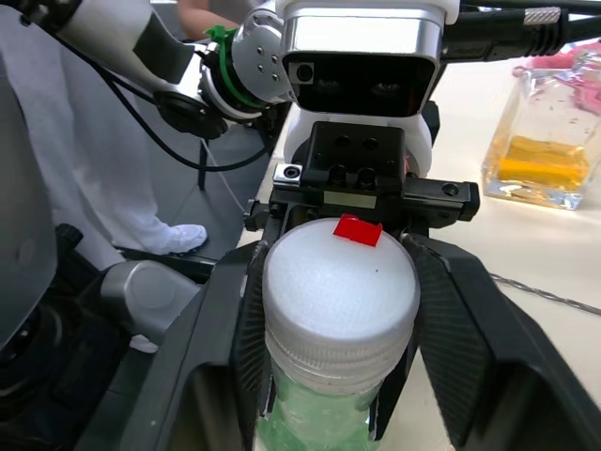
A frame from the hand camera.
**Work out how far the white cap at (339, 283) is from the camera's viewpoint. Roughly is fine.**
About 3 inches

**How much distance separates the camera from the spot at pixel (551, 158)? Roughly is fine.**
About 13 inches

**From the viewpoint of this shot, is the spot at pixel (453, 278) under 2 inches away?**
Nope

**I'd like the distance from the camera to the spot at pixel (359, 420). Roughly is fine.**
About 5 inches

